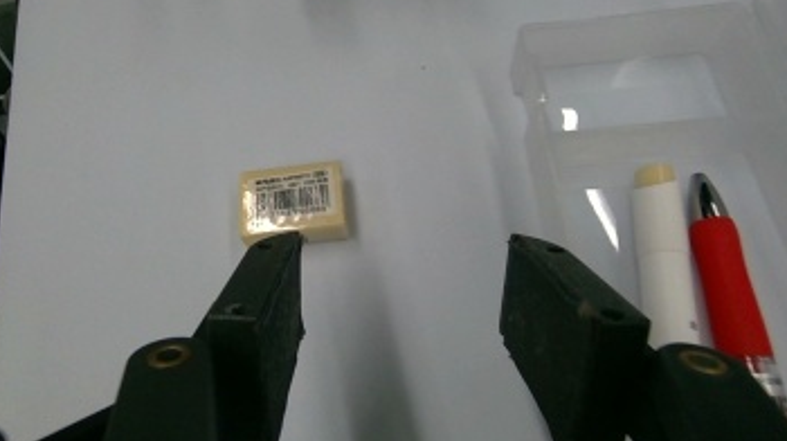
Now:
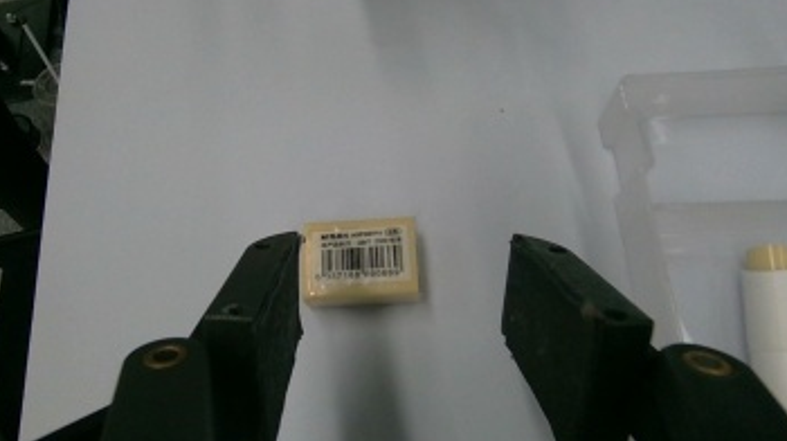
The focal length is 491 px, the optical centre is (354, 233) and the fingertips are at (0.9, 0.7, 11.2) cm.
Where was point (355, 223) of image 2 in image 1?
[286, 169]
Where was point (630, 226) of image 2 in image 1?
[537, 160]
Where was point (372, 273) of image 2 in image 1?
[301, 210]
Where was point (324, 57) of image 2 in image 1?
[262, 31]
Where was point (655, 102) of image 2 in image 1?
[553, 47]
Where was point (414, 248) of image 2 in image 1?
[340, 187]
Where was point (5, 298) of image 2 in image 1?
out of view
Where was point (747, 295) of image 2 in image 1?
[635, 210]
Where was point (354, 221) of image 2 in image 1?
[284, 167]
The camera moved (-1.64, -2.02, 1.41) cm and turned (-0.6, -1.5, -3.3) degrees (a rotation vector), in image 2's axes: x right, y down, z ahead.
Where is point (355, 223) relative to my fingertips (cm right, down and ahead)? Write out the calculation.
Same point in image 1: (286, 169)
Lens distortion: small
Without the rotation = (286, 169) rotated by (0.6, 1.5, 3.3) degrees = (303, 161)
Parallax in y = 161 - 223 = -62 px
Pixels from centre = 161 - 233 = -72 px
Depth = (focal length × move down - pixels from centre × move ahead) / parallax = (491 × (-2.02) - (-72) × 1.41) / (-62) = (-991.82 - (-101.52)) / (-62) = -890.3 / (-62) = 14.4 cm
Right of the camera = (x - centre x) × depth / focal length = (355 - 354) × 14.4 / 491 = 0.0 cm
Down from the camera = (y - centre y) × depth / focal length = (223 - 233) × 14.4 / 491 = -0.3 cm
Offset = (right, down, depth) - fingertips = (0.0, -0.3, 14.4) - (0.9, 0.7, 11.2) = (-0.9, -1.0, 3.2) cm
Between the fingers? no
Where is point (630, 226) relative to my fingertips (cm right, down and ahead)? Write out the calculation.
Same point in image 1: (537, 160)
Lens distortion: small
Without the rotation = (537, 160) rotated by (0.6, 1.5, 3.3) degrees = (556, 165)
Parallax in x = 556 - 630 = -74 px
Pixels from centre = 556 - 354 = 202 px
Depth = (focal length × move right - pixels from centre × move ahead) / parallax = (491 × (-1.64) - 202 × 1.41) / (-74) = (-805.24 - 284.82) / (-74) = -1090.06 / (-74) = 14.7 cm
Right of the camera = (x - centre x) × depth / focal length = (630 - 354) × 14.7 / 491 = 8.3 cm
Down from the camera = (y - centre y) × depth / focal length = (226 - 233) × 14.7 / 491 = -0.2 cm
Offset = (right, down, depth) - fingertips = (8.3, -0.2, 14.7) - (0.9, 0.7, 11.2) = (7.4, -0.9, 3.5) cm
Between the fingers? no
